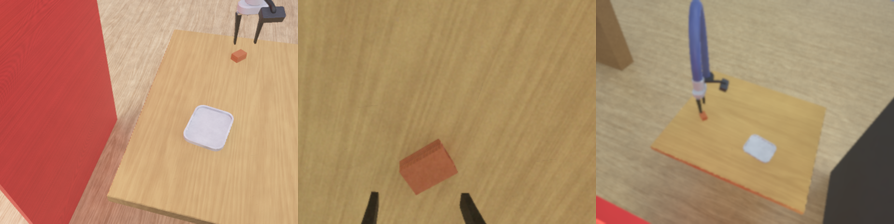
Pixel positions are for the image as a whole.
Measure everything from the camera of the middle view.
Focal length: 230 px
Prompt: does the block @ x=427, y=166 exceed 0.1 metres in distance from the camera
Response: Yes.

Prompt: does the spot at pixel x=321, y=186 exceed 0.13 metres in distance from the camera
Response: Yes.

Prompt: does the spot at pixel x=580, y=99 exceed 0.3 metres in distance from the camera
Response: No.

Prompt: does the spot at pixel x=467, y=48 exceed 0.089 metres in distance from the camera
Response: Yes.

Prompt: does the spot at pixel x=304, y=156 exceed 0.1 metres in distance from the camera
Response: Yes.

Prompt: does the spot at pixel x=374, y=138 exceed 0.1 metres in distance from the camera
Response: Yes.

